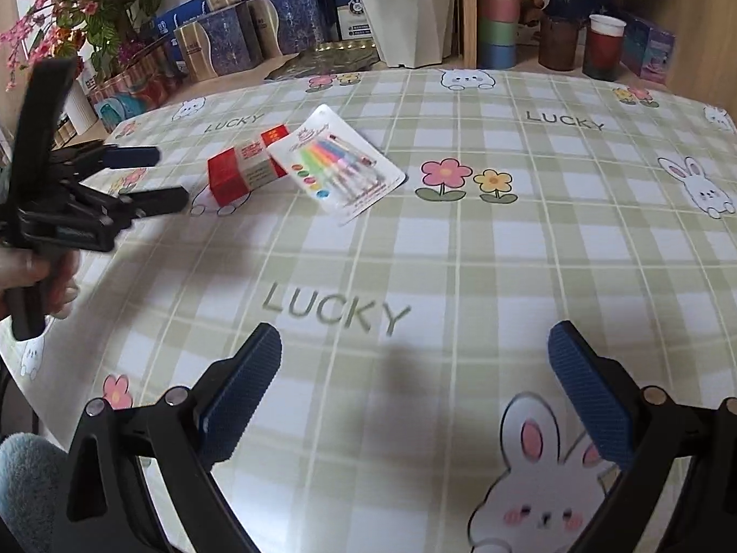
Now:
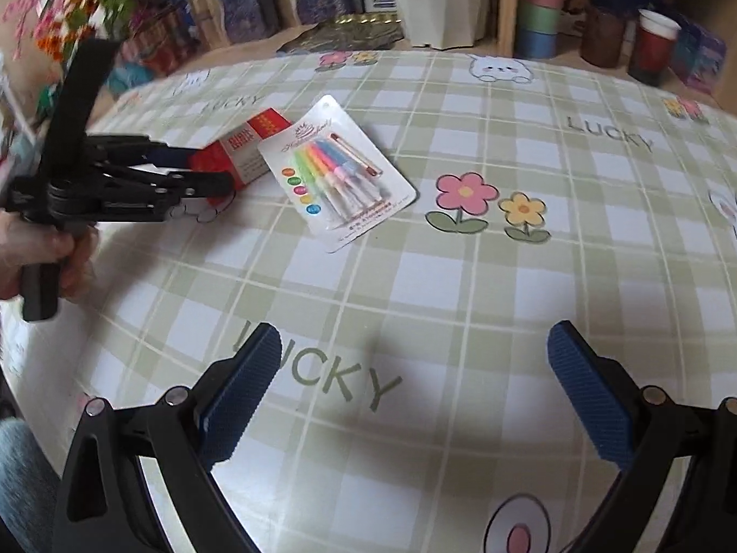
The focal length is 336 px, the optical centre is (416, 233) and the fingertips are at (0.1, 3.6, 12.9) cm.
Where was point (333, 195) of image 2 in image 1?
[338, 180]
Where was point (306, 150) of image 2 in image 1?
[311, 148]
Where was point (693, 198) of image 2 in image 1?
[643, 163]
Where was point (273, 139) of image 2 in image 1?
[279, 143]
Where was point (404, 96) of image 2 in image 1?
[387, 106]
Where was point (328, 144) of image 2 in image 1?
[328, 143]
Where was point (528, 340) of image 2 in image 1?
[510, 272]
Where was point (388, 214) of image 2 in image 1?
[384, 193]
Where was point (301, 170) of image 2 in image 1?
[308, 164]
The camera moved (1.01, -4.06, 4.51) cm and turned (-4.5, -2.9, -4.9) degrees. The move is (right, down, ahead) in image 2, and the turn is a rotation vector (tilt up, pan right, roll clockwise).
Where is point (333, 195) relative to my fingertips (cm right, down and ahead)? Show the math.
Match in image 1: (338, 180)
Lens distortion: small
Without the rotation = (338, 180) rotated by (4.5, 2.9, 4.9) degrees = (361, 147)
Parallax in y = 147 − 195 = -48 px
Pixels from centre = 147 − 233 = -86 px
Depth = (focal length × move down − pixels from centre × move ahead) / parallax = (336 × (-4.06) − (-86) × 4.51) / (-48) = (-1364.16 − (-387.86)) / (-48) = -976.3 / (-48) = 20.3 cm
Right of the camera ≈ -5.1 cm
Down from the camera ≈ -2.4 cm
Offset = (right, down, depth) − fingertips = (-5.1, -2.4, 20.3) − (0.1, 3.6, 12.9) = (-5.2, -6.0, 7.4) cm
Between the fingers? no
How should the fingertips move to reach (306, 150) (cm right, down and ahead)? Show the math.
Match in image 1: (311, 148)
Lens distortion: small
Without the rotation = (311, 148) rotated by (4.5, 2.9, 4.9) degrees = (336, 113)
Parallax in y = 113 − 150 = -37 px
Pixels from centre = 113 − 233 = -120 px
Depth = (focal length × move down − pixels from centre × move ahead) / parallax = (336 × (-4.06) − (-120) × 4.51) / (-37) = (-1364.16 − (-541.2)) / (-37) = -822.96 / (-37) = 22.2 cm
Right of the camera ≈ -7.7 cm
Down from the camera ≈ -5.8 cm
Offset = (right, down, depth) − fingertips = (-7.7, -5.8, 22.2) − (0.1, 3.6, 12.9) = (-7.8, -9.4, 9.3) cm
Between the fingers? no
